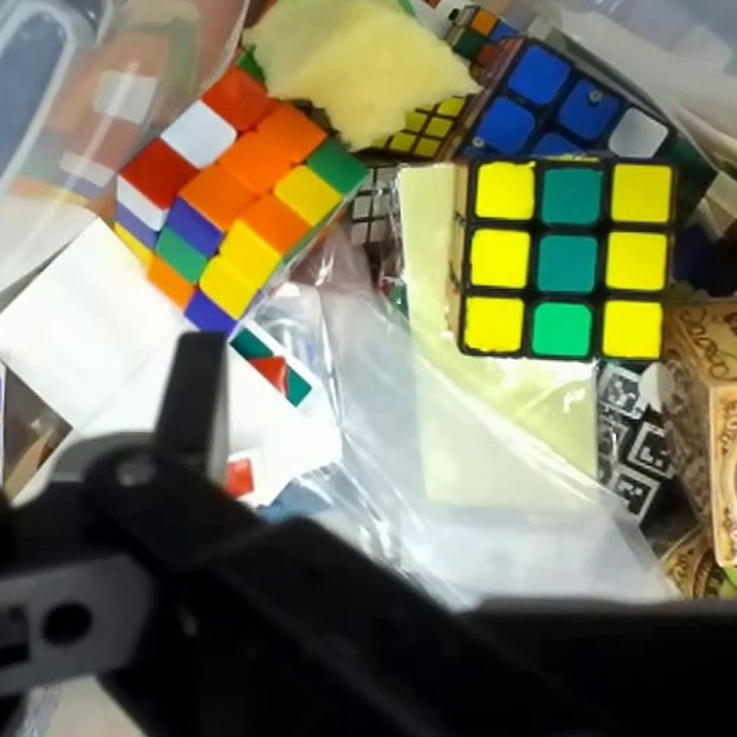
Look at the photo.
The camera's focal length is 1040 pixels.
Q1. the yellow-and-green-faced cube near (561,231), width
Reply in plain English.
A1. The span of the yellow-and-green-faced cube near (561,231) from edge to edge is 0.059 meters.

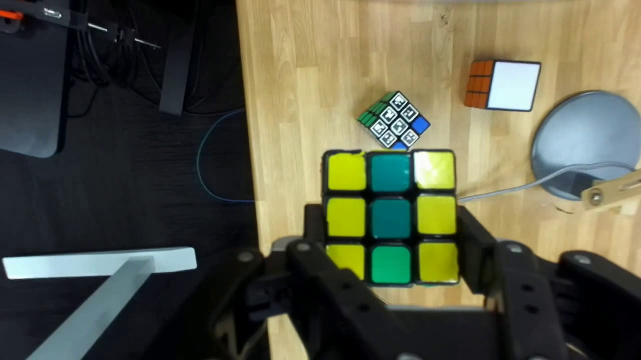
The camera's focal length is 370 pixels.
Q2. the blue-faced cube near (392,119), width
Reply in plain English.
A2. The span of the blue-faced cube near (392,119) from edge to edge is 0.066 meters.

